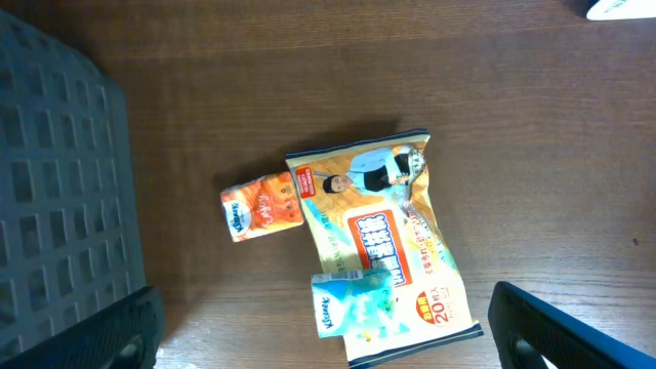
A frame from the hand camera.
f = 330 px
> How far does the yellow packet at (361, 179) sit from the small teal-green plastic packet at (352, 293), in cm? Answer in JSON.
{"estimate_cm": 10.1}
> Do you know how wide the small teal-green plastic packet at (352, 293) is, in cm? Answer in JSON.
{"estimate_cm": 7.1}
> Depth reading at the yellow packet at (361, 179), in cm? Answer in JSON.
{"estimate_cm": 30.1}
